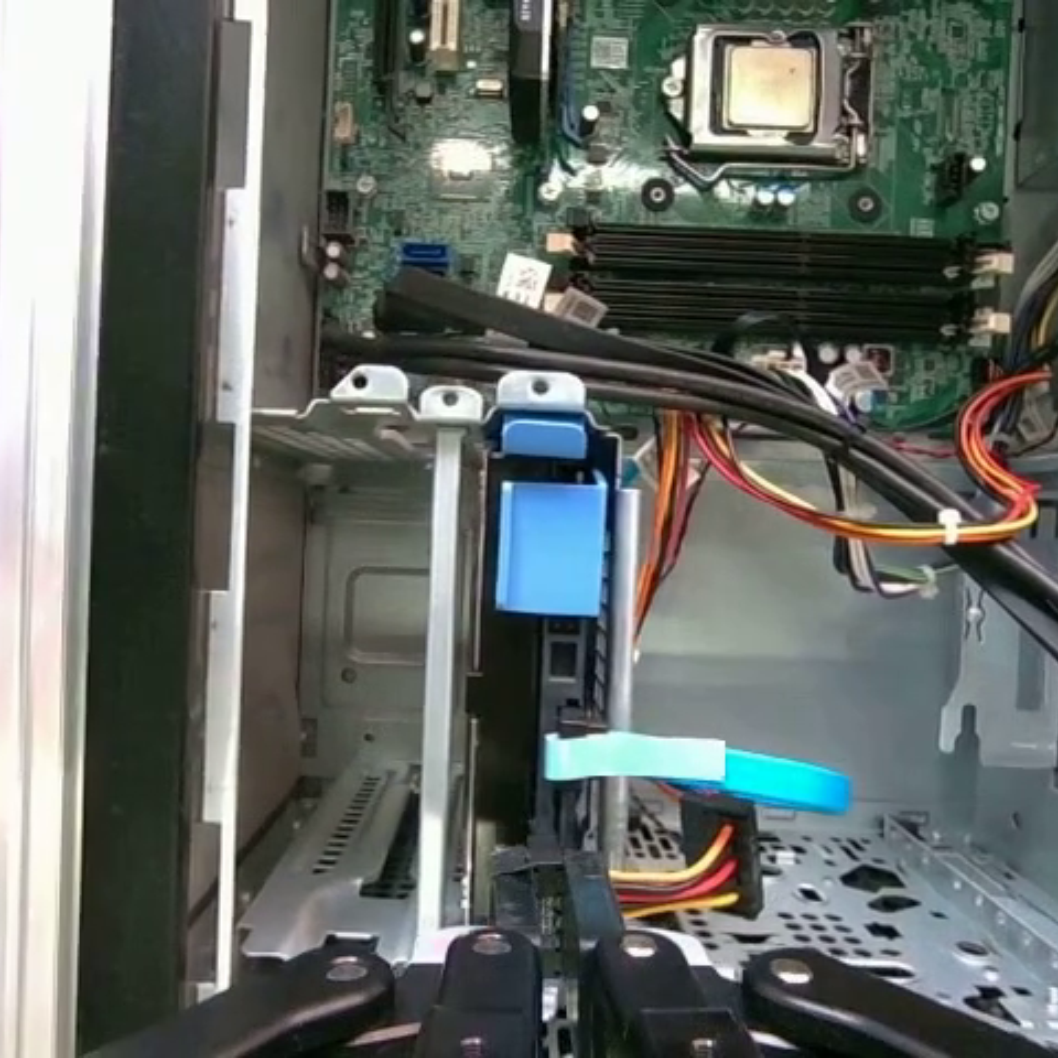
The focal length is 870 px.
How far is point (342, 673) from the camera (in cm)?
32.9
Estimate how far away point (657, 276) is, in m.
0.31
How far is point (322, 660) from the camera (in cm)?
32.8
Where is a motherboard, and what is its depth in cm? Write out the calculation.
Position in the image: (748, 175)
Opposite edges: (324, 202), (1002, 215)
Apparent size = √((1002 - 324)² + (215 - 202)²) = 678 px
Physical size ≈ 24.3 cm
Depth = focal length · physical size / apparent size = 870 · 24.3 / 678 = 31.2 cm
